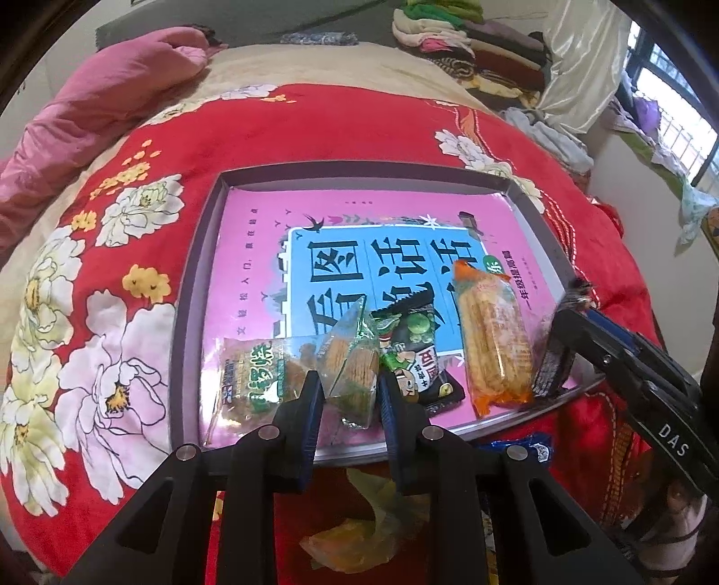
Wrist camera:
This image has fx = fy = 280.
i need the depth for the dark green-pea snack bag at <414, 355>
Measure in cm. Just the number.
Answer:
14.1
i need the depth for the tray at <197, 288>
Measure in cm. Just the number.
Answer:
16.4
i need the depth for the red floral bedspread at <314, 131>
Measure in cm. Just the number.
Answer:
31.1
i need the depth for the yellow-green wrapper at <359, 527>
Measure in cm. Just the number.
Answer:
10.8
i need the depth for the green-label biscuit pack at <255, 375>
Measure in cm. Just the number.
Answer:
12.7
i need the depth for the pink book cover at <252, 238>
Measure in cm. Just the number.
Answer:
20.4
